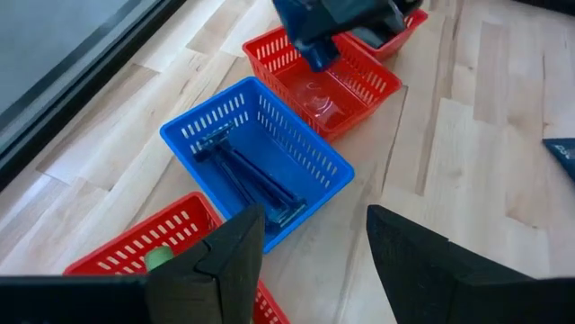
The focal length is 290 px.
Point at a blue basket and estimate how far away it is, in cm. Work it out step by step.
Location: (320, 162)
Edges: (207, 196), (298, 117)
Size in the image = √((298 - 207)² + (196 - 117)²) = 121 px
Real size ≈ 11.6 cm
Distance = focal length · real size / size in the image = 290 · 11.6 / 121 = 27.8 cm
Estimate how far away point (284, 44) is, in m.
0.382
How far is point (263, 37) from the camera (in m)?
0.357
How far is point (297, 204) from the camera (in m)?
0.295
